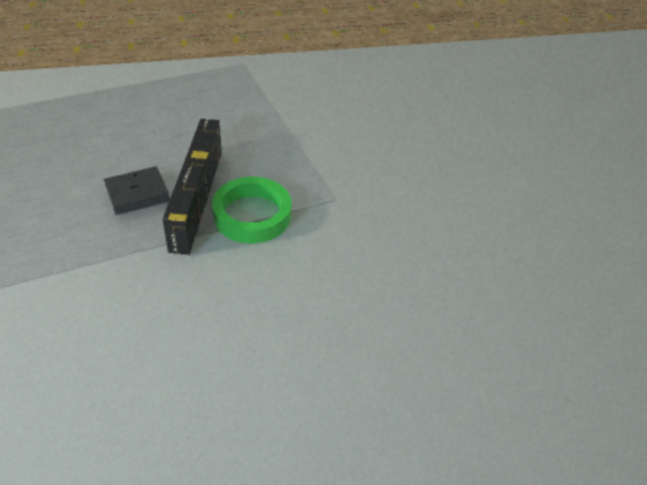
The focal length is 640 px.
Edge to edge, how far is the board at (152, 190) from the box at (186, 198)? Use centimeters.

Around 2.1 centimetres

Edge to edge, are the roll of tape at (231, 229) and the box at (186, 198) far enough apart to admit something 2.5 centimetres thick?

No

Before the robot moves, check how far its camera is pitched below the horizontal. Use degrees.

Around 46 deg

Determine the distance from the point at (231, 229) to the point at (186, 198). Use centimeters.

Around 6.7 centimetres

